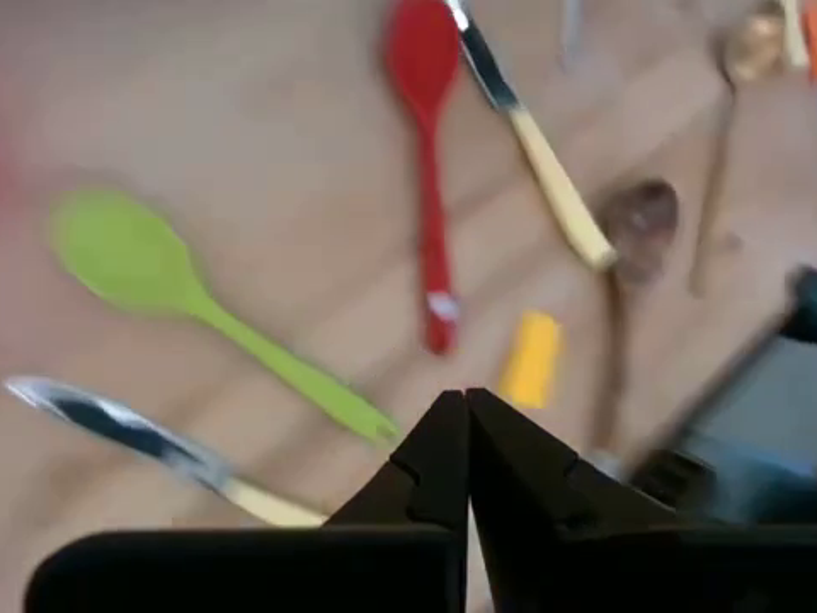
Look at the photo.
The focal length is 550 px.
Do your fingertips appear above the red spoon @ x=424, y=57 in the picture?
No.
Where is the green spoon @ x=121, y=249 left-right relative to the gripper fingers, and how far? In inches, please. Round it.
Roughly 5 in to the left.
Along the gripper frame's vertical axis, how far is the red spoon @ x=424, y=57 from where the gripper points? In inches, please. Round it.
Move 3 in up.
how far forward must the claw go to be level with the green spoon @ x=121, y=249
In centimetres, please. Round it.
I'd say 14 cm.
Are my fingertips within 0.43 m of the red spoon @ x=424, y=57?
yes
